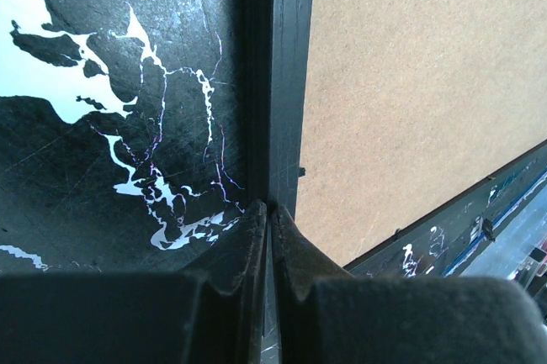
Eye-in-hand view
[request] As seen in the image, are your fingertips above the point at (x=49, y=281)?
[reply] Yes
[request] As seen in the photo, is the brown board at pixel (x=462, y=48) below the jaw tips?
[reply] No
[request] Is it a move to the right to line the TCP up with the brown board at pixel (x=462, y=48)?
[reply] Yes
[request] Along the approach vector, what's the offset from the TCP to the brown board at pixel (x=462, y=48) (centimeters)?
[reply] ~8.2 centimeters
